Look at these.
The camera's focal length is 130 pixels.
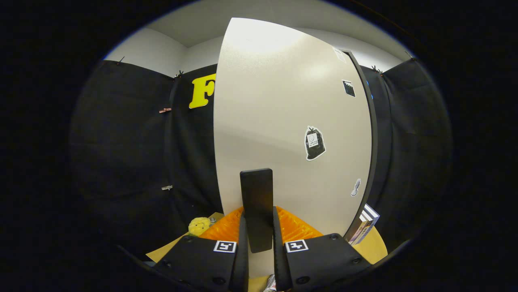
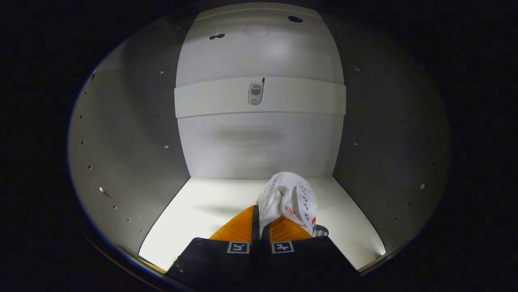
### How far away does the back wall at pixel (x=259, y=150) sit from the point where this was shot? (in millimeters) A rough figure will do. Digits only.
240

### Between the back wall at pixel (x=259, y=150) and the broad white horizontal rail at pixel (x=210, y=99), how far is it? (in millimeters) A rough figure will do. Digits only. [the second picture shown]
136

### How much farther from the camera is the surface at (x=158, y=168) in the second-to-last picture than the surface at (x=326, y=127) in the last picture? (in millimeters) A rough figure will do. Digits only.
490

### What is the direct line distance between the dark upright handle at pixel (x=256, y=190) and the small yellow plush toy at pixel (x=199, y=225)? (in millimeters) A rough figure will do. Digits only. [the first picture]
640

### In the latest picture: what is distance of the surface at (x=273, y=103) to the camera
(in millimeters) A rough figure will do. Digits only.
205

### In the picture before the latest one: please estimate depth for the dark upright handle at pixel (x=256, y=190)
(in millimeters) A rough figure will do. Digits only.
110

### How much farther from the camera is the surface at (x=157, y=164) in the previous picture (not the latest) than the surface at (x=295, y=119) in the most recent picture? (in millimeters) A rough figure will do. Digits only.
488

